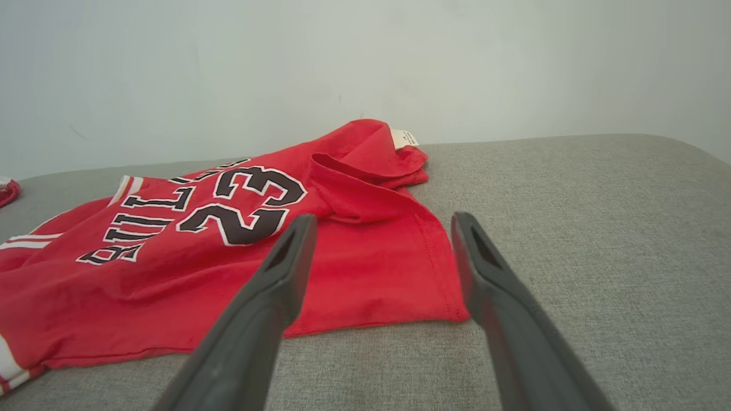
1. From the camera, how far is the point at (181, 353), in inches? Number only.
8.0
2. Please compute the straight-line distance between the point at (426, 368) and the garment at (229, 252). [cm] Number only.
15.6
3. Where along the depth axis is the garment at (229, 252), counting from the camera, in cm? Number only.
24.7
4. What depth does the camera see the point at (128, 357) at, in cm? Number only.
20.5
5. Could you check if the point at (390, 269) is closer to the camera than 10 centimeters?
No
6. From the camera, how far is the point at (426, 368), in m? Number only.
0.169
